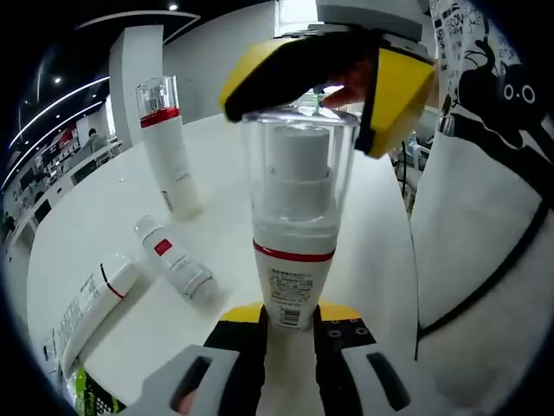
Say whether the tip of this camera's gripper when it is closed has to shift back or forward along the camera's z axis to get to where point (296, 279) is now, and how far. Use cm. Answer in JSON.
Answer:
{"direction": "back", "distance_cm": 5.6}

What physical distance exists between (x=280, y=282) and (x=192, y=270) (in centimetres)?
7.5

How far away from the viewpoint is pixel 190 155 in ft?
1.293

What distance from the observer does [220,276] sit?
0.143 metres

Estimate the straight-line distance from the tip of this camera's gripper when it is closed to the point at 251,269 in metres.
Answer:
0.036

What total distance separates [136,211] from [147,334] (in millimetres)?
203

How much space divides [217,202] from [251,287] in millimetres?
134

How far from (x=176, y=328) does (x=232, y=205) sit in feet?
0.511

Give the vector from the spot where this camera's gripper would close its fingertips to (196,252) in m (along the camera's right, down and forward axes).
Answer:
(-0.084, -0.018, 0.037)

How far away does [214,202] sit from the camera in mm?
227

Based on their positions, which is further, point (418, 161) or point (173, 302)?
point (418, 161)

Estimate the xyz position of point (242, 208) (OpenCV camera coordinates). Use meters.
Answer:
(-0.051, -0.013, 0.217)

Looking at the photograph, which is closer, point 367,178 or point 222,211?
point 222,211

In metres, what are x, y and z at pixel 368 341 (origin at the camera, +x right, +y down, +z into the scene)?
(0.035, 0.051, 0.058)

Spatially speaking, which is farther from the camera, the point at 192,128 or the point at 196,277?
the point at 192,128

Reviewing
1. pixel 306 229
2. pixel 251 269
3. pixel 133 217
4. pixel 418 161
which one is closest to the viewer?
pixel 306 229

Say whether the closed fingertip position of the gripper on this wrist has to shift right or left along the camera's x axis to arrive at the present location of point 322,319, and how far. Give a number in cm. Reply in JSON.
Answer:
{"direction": "right", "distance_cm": 2.2}

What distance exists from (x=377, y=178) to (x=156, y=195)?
0.381m

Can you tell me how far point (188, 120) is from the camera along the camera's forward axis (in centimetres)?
250.5

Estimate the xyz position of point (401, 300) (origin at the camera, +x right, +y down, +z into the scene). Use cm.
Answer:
(9.6, 6.7, 11.9)

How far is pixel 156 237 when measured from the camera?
135 mm

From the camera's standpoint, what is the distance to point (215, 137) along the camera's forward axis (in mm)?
527

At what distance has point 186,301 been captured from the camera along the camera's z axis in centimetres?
12.1

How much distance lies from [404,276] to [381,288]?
3.0 centimetres

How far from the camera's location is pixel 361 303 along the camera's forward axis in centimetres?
12.1

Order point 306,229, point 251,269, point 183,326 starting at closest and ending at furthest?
point 306,229
point 183,326
point 251,269

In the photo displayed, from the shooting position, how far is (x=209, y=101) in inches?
87.85
